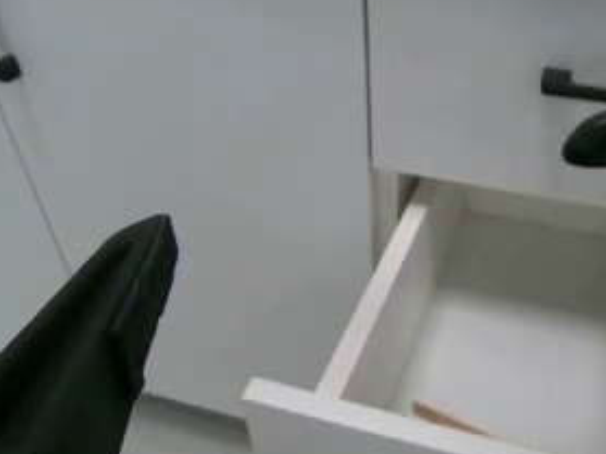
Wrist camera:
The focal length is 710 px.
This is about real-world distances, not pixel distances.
The distance of pixel (248, 276) from pixel (263, 172) is about 134 millimetres.
The distance of pixel (51, 276) from pixel (498, 213) is about 523 millimetres.
The distance of pixel (513, 357) from pixel (539, 72) is about 279 millimetres.
The depth of pixel (51, 276) is 876 millimetres.
Pixel (263, 172) has a depth from the camera of 662 millimetres.
Measured from the camera, pixel (539, 72) is 507 millimetres away.
